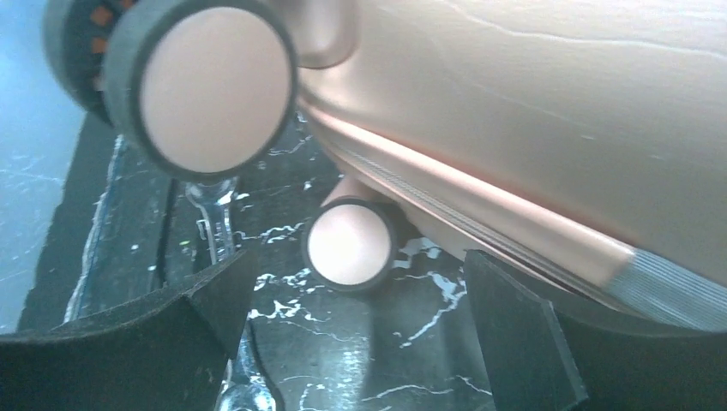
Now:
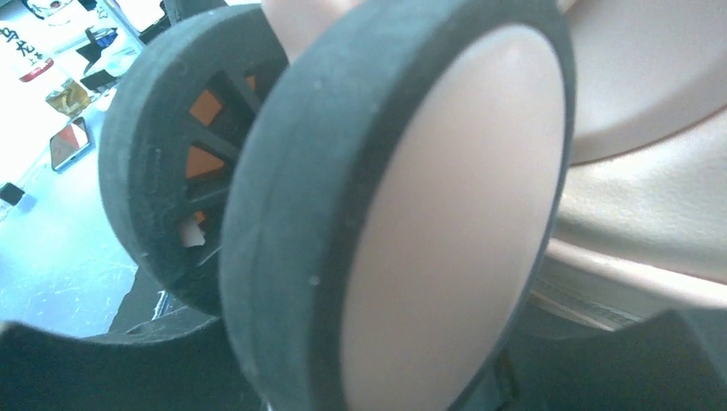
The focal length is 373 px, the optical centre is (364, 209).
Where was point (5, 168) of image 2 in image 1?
out of view
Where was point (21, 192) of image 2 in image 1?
out of view
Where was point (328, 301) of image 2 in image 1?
moved
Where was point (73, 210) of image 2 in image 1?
out of view
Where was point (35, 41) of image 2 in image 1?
out of view
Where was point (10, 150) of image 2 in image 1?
out of view
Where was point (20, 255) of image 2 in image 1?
out of view
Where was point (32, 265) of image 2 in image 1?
out of view
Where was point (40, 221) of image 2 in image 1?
out of view
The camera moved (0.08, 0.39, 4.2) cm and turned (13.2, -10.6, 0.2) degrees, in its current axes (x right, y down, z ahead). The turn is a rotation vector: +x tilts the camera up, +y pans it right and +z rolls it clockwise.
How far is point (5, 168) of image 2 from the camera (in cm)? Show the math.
Same point in image 1: out of view, so can't triangulate
Depth ≈ 71.7 cm
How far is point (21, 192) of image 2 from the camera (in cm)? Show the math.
Same point in image 1: out of view, so can't triangulate
Depth ≈ 61.6 cm
